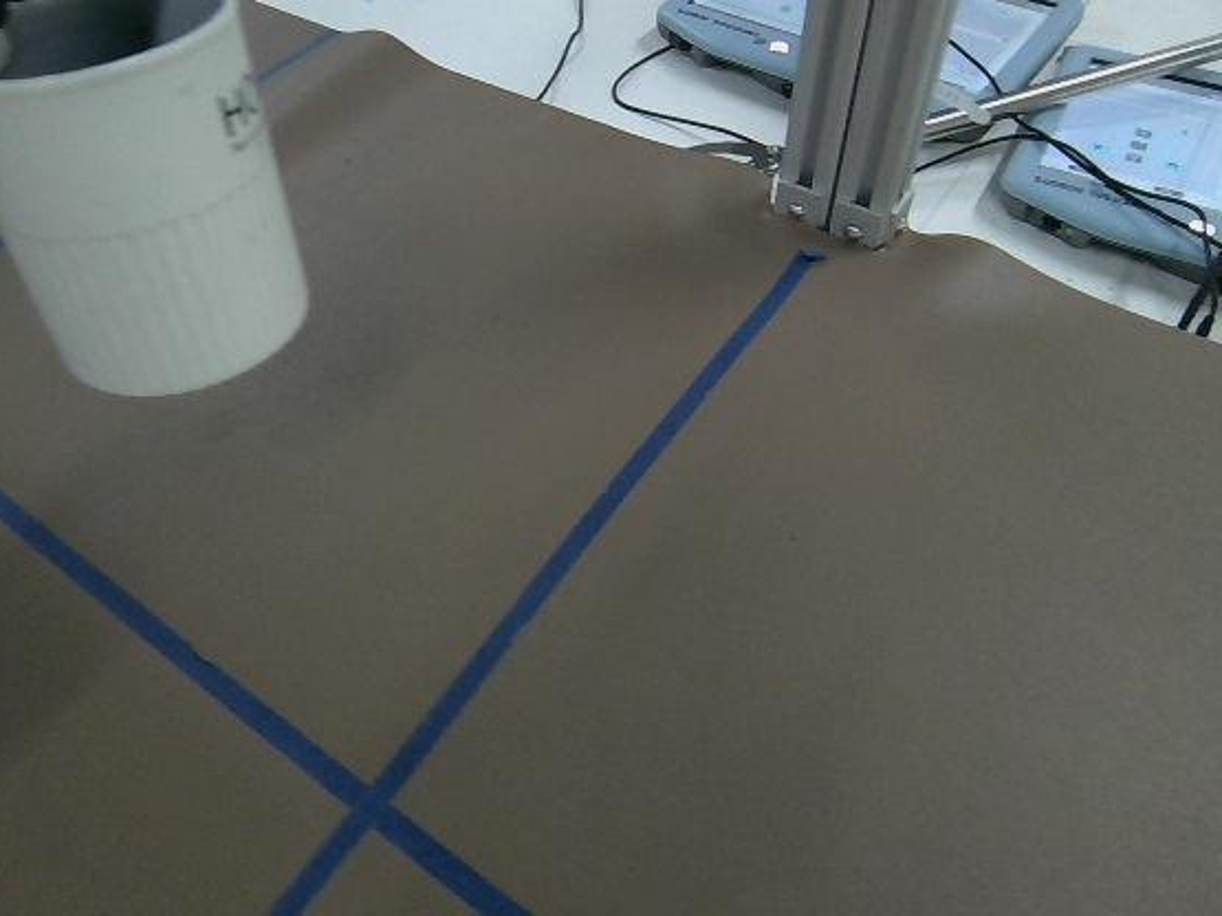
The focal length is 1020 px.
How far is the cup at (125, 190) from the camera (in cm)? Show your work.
Real span ≈ 9.4 cm
Edges: (7, 249), (266, 122)
Span in pixels = √((266 - 7)² + (249 - 122)²) = 288 px
Depth = focal length × real span / span in pixels = 1020 × 9.4 / 288 = 33.3 cm
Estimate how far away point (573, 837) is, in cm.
34.9
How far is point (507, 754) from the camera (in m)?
0.370
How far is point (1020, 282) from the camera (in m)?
0.519
